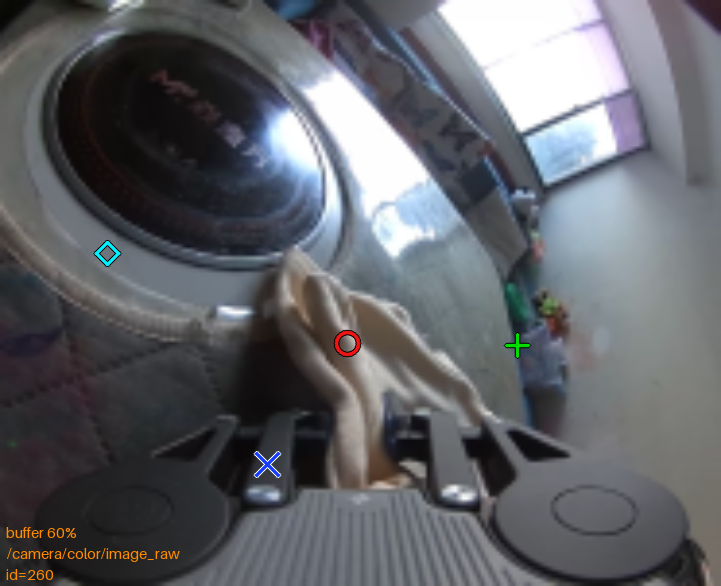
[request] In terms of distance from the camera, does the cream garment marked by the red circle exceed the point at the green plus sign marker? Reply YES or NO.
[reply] NO
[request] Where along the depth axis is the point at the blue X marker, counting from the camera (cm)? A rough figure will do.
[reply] 7 cm
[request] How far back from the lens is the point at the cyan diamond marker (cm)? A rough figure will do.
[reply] 11 cm
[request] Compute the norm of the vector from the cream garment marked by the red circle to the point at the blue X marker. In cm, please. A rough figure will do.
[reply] 8 cm
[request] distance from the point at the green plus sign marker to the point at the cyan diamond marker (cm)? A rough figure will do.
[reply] 221 cm
